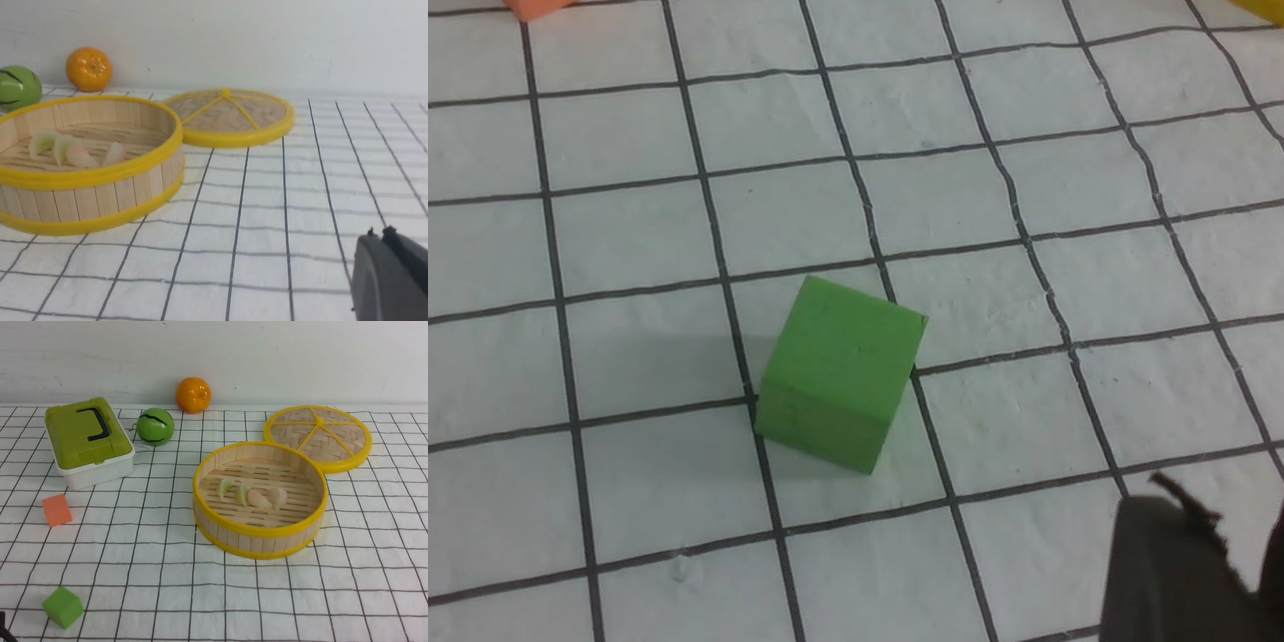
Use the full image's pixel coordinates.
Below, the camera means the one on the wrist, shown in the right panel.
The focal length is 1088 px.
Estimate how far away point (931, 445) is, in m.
0.302
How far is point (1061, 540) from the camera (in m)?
0.292
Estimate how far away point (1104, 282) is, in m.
0.338
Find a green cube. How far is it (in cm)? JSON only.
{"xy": [840, 372], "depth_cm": 27.0}
